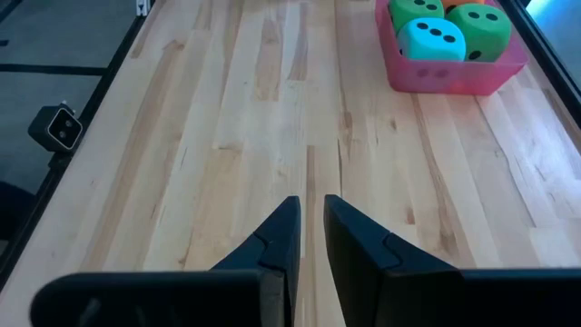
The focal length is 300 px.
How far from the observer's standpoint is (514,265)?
0.327m

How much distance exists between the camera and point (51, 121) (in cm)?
36.5

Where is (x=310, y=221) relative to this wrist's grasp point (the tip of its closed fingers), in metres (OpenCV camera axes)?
(0.016, 0.052, 0.244)

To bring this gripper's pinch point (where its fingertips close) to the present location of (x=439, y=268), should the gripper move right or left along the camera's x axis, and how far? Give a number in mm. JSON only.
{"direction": "right", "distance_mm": 20}

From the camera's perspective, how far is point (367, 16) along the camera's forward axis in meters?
0.588

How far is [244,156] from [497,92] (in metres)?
0.417

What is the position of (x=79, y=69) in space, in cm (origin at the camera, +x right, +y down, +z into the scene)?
(-121.6, -53.6, 170.6)

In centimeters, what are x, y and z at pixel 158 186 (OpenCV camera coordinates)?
(-16.6, 3.2, 37.6)

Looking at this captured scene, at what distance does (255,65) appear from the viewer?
502 millimetres

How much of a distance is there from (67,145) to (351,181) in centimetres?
37.6

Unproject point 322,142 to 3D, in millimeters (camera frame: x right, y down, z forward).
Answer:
(48, -28, 417)

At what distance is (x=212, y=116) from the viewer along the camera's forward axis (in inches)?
17.33

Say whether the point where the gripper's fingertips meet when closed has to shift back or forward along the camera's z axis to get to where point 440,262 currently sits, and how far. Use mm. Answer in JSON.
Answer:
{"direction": "back", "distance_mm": 47}

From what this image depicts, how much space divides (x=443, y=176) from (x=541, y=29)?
1.335 feet

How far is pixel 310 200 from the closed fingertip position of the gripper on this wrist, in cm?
26.2

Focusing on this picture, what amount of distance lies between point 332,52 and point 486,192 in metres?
0.328

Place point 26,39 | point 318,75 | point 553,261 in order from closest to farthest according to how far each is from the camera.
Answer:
point 553,261 → point 318,75 → point 26,39

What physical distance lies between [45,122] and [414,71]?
49.6cm

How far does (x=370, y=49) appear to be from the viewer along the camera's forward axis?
53.1 centimetres

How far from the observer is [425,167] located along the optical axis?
396 millimetres

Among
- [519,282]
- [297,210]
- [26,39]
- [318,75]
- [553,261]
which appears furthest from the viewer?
[26,39]

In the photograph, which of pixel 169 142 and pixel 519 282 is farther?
pixel 169 142

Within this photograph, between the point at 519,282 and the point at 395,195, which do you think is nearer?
the point at 519,282

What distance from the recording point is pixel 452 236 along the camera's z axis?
0.345 metres

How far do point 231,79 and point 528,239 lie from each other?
1.510 feet

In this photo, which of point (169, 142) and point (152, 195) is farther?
point (169, 142)

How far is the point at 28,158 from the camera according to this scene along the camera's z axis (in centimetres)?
136.2
